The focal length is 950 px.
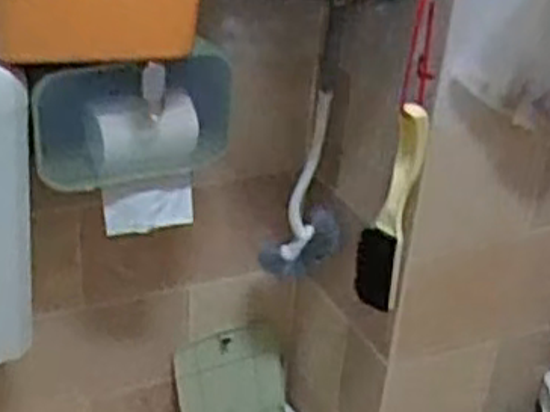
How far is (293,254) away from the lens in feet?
3.872

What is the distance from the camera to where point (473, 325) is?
1.204 metres

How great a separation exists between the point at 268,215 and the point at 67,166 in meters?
0.360

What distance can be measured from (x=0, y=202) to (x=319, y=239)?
397 mm

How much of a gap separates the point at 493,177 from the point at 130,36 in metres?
0.413

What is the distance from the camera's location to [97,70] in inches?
35.45

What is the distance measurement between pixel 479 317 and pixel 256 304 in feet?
0.954

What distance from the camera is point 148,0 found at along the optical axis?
90.4cm

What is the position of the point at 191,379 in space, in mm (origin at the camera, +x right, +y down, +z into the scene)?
(-117, 243, 1319)

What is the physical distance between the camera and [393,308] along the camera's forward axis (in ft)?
3.697

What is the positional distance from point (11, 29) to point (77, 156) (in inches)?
5.58

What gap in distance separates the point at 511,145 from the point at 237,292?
0.415 metres

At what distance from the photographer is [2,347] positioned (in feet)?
3.449

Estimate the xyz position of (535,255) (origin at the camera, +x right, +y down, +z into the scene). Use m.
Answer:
(0.303, 0.061, 1.181)

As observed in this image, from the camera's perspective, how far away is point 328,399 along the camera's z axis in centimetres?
142.0

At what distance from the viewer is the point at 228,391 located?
134.6 centimetres

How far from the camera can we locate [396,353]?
1171mm

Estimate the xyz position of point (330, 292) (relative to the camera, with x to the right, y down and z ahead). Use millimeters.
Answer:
(70, 113, 1260)
